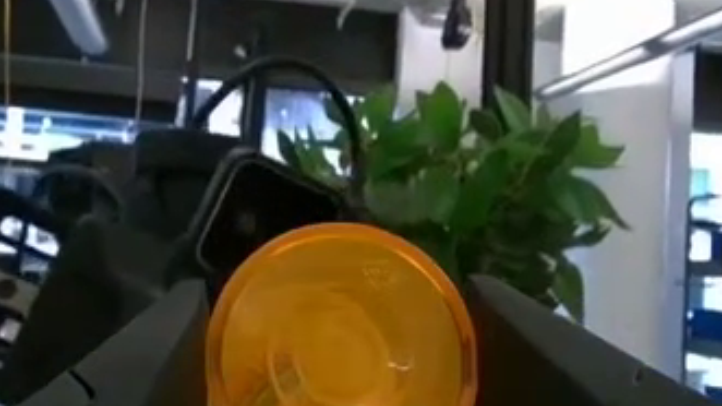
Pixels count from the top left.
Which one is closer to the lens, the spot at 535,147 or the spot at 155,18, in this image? In this photo, of the spot at 535,147 and the spot at 155,18, the one closer to the camera is the spot at 535,147.
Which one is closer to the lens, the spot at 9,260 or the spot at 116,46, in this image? In this photo, of the spot at 9,260 and the spot at 116,46, the one closer to the camera is the spot at 9,260.
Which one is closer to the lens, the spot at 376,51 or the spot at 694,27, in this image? In this photo, of the spot at 376,51 and the spot at 694,27, the one closer to the camera is the spot at 694,27.
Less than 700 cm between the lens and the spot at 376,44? Yes.
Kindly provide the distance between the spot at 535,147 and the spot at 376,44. The straight-line distance between the spot at 535,147 and the spot at 376,44 is 456 cm.
